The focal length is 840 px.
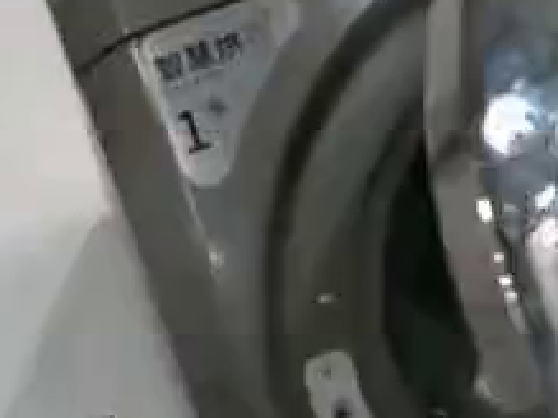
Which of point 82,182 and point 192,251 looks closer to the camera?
point 192,251

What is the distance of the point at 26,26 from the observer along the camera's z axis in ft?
4.252

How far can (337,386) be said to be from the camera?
53.8cm

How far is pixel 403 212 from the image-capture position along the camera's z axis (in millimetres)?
562

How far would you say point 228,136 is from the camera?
0.578 m

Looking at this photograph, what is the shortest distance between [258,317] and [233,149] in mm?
117

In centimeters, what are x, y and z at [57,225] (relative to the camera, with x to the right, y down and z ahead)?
(-32.3, 2.5, 120.5)

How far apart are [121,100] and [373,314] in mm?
227

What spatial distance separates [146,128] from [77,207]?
0.674 m

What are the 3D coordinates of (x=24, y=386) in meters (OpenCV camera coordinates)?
(-0.350, 0.243, 1.130)

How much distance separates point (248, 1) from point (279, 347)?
0.243m

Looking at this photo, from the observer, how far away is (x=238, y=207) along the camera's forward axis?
567mm

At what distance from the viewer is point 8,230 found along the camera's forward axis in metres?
1.191

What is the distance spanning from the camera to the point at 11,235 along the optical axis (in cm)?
119.0

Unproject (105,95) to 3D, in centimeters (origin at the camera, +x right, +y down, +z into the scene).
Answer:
(-12.3, -8.0, 59.0)

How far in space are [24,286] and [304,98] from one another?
2.375 feet

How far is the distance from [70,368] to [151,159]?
659 millimetres

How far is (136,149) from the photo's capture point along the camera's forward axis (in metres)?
0.579

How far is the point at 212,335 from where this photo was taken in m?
0.551
